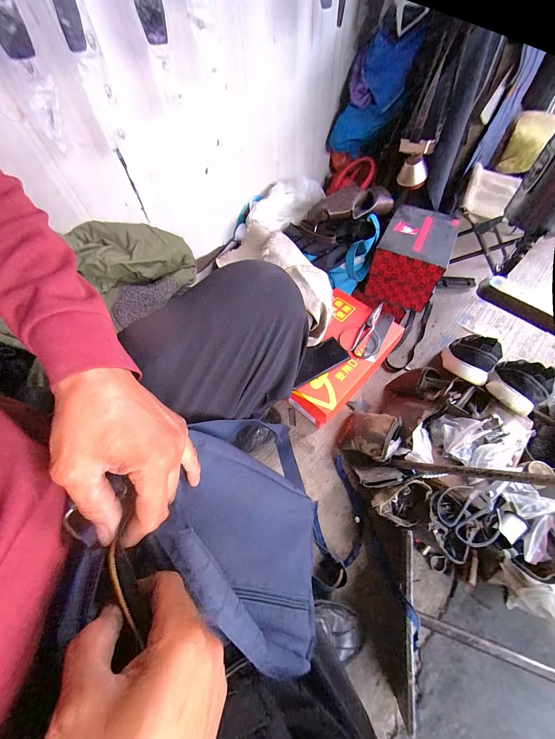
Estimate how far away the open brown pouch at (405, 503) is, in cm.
53.7
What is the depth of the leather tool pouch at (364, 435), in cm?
61.6
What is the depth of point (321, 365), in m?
0.618
